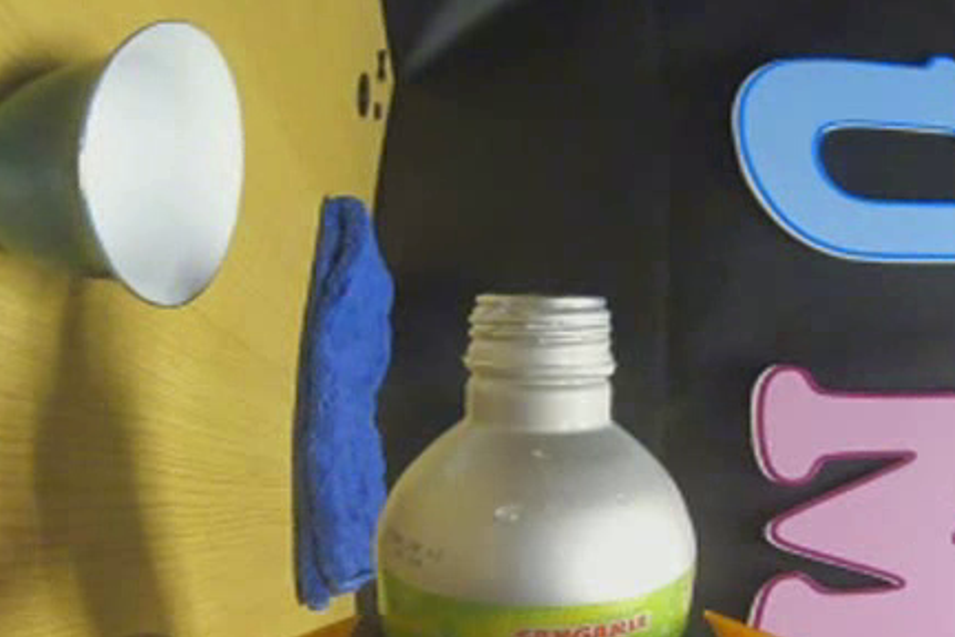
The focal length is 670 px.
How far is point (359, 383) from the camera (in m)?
0.502
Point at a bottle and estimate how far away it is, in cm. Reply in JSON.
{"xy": [533, 556], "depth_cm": 11.0}
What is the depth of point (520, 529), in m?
0.111
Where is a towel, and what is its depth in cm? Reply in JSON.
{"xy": [345, 319], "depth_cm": 45.0}
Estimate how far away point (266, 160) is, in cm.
32.1
